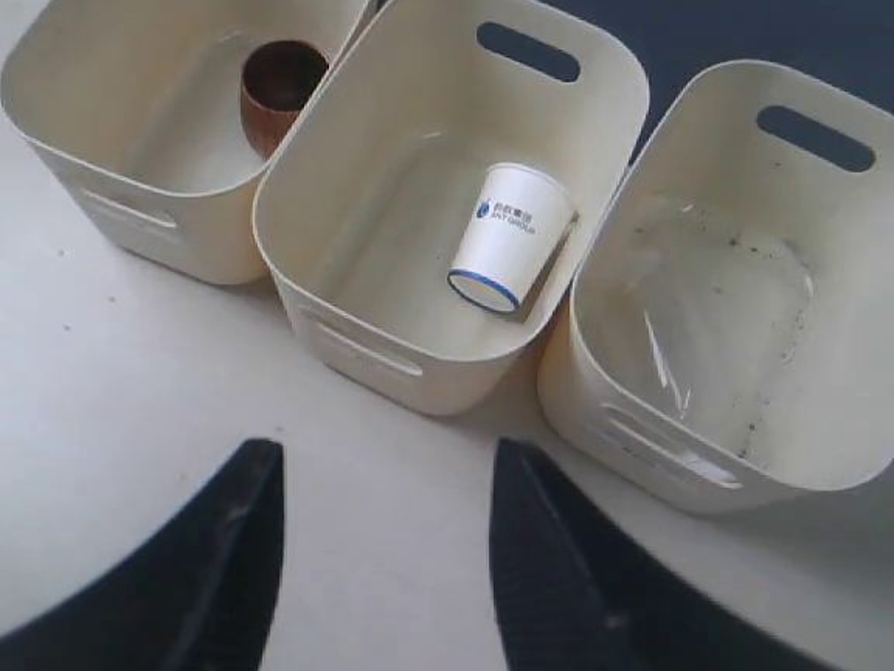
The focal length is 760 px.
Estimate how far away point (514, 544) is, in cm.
10.3
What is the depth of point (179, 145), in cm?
60.7
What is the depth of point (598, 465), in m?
0.513
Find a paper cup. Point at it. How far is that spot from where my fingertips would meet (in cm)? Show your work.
Where the fingertips would meet: pixel (391, 491), depth ~ 12.0 cm
Paper cup: pixel (523, 213), depth ~ 50.8 cm
Forward = object depth - fingertip depth = 50.8 - 12.0 = 38.8 cm
Right of the fingertips ~ 8.6 cm
Down from the fingertips ~ -8.2 cm
Total distance = sqrt(forward**2 + right**2 + down**2) = sqrt(38.8**2 + 8.6**2 + (-8.2)**2) = 40.6 cm
